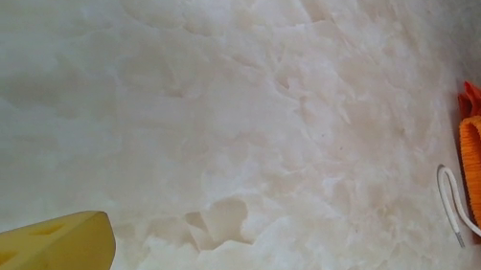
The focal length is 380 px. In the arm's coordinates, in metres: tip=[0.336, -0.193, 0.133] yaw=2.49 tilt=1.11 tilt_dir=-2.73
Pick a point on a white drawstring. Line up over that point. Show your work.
White drawstring: pixel (443, 169)
Where the gripper would land: (115, 248)
Error right in the picture: about 0.323 m
Error up in the picture: about 0.094 m
Picture right, in the arm's axes = (cos(yaw), sin(yaw)) = (cos(2.49), sin(2.49)) = (-0.795, 0.606)
Picture up, in the arm's axes = (-sin(yaw), cos(yaw)) = (-0.606, -0.795)
Move = error right * picture right + error up * picture up = 0.323 * (-0.795, 0.606) + 0.094 * (-0.606, -0.795) = (-0.314, 0.121) m
Goal = tip + move = (0.336, -0.193) + (-0.314, 0.121) = (0.022, -0.072) m
Length of the move = sqrt((-0.314)^2 + 0.121^2) = 0.337 m
Lined up to begin with (within 0.02 m)? 0.337 >= 0.02, so no
